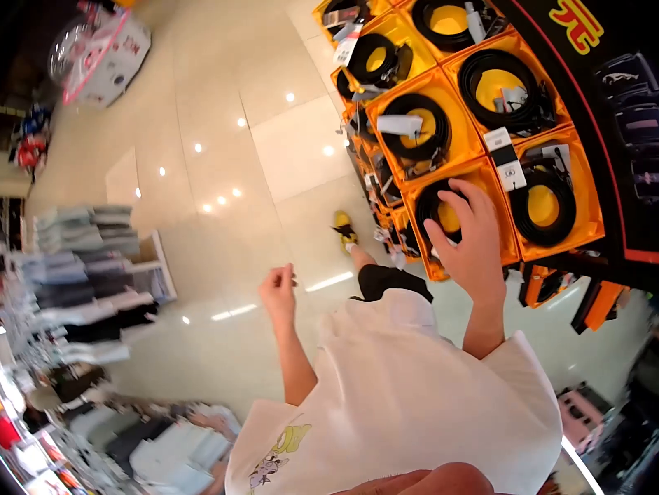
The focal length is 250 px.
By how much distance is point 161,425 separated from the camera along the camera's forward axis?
1335 millimetres

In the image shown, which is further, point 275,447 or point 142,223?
point 142,223

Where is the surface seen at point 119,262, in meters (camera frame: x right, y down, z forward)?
(-1.371, 0.098, 1.236)

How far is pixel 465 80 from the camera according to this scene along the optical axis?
261 mm

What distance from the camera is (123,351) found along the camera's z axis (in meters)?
0.88

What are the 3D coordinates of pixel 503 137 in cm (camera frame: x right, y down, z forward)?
(22.1, -13.9, 24.4)

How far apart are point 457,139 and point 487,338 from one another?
297 millimetres

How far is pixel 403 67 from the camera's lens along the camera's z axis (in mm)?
340

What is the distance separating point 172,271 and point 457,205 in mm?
2131

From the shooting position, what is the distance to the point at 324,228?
1512mm

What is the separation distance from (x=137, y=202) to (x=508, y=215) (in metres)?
2.69

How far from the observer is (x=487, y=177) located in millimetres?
296

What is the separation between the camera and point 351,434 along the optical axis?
0.22m

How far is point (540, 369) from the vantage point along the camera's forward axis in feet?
0.73

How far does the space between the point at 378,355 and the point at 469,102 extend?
39.4cm

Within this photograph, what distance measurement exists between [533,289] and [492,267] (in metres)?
0.50

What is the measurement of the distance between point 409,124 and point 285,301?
378mm

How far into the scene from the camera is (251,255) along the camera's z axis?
1.64 m

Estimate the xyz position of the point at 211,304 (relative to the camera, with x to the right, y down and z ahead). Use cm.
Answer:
(-90.0, 43.5, 175.8)
